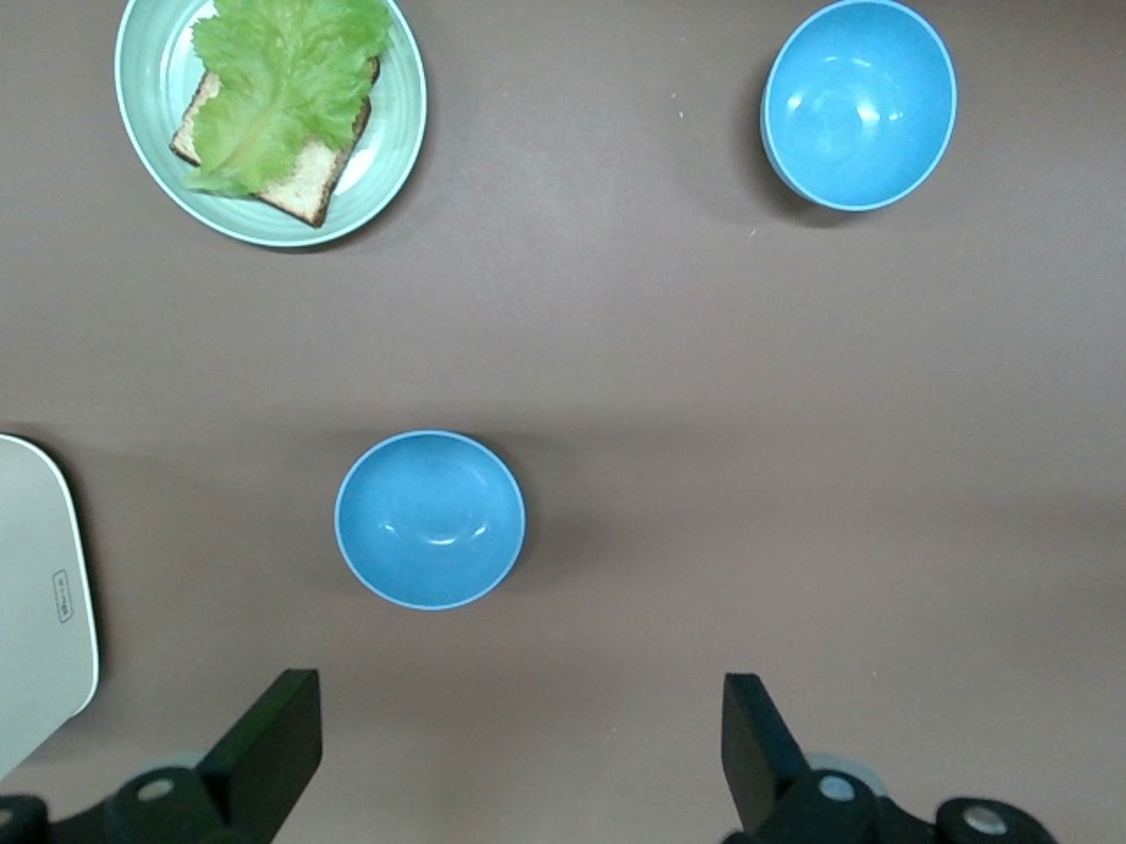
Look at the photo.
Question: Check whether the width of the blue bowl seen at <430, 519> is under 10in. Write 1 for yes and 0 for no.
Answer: 1

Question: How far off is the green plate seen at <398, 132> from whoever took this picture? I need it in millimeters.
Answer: 471mm

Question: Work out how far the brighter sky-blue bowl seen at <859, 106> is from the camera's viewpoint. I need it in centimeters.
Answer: 49.0cm

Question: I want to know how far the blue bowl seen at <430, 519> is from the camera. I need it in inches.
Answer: 20.8in

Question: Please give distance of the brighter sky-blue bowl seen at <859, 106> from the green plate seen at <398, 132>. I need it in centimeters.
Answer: 33.1cm

